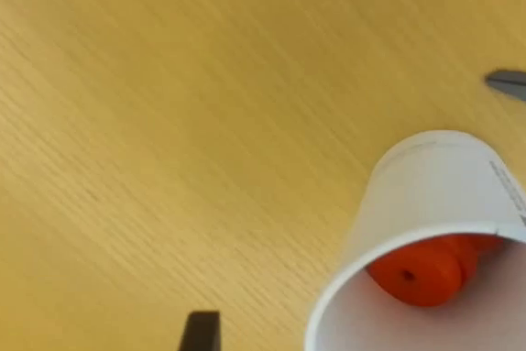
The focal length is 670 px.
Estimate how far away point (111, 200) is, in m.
0.313
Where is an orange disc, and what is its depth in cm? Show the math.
Location: (424, 270)
Endpoints: (382, 288), (474, 259)
Size in pixels = √((474 - 382)² + (288 - 259)²) = 96 px
Actual size ≈ 3.9 cm
Depth = focal length · actual size / size in pixels = 670 · 3.9 / 96 = 27.2 cm
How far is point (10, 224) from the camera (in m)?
0.329
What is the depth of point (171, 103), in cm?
28.5
